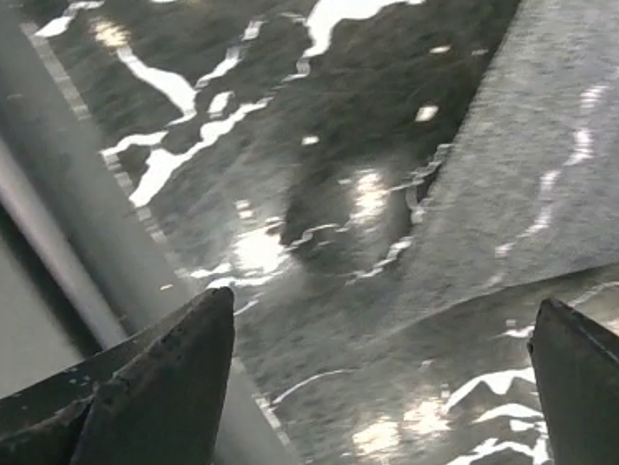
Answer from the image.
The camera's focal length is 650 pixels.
Between the spot at (x=199, y=409) and the spot at (x=272, y=138), which is nearer the lens? the spot at (x=199, y=409)
From where this photo was taken, how far away is the spot at (x=28, y=110)? A rough figure will do. 18 cm
At what distance from the camera does the spot at (x=108, y=416) appear? A rough figure will do. 9 cm
What's the distance to the spot at (x=608, y=404) from the camera position? A rough figure will do. 9 cm
Who's farther from the camera here, the spot at (x=230, y=48) or the spot at (x=146, y=250)? the spot at (x=146, y=250)
